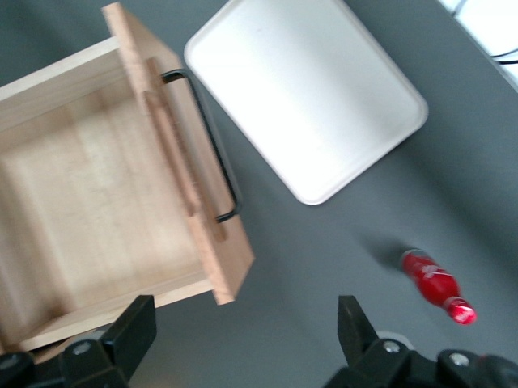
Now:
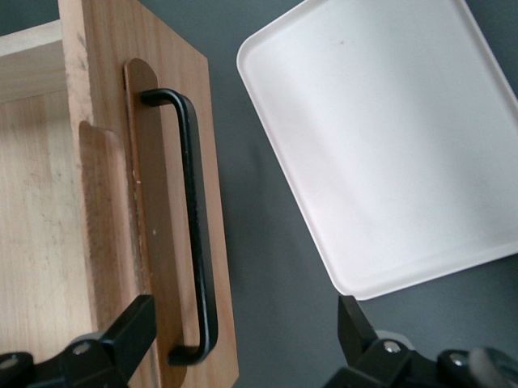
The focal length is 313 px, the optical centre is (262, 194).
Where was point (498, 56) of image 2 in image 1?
[359, 19]
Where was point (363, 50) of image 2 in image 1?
[274, 32]
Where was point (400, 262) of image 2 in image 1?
[337, 169]
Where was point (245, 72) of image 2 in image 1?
[194, 66]
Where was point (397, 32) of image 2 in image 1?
[293, 15]
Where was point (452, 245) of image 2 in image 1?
[366, 147]
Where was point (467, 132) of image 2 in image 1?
[355, 71]
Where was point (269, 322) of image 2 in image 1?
[261, 244]
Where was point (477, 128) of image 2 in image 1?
[360, 67]
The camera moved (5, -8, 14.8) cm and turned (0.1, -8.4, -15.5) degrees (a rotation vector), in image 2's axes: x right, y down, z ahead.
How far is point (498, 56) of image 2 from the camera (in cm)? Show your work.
In image 1: (359, 19)
Lens distortion: small
Corrected for the turn = (359, 19) rotated by (-0.1, 8.4, 15.5) degrees = (459, 48)
Shift in x = 459 − 498 = -39 px
Pixels from centre = 459 − 262 = 197 px
Depth = (focal length × move right − pixels from centre × move ahead) ÷ shift = (313 × 5 − 197 × 14.8) ÷ (-39) = (1565 − 2915.6) ÷ (-39) = -1350.6 ÷ (-39) = 34.6 cm
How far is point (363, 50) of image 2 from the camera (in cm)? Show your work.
In image 1: (274, 32)
Lens distortion: small
Corrected for the turn = (274, 32) rotated by (-0.1, 8.4, 15.5) degrees = (364, 44)
Shift in y = 44 − 50 = -6 px, too small to triangulate
Estimated depth ≈ 39.1 cm
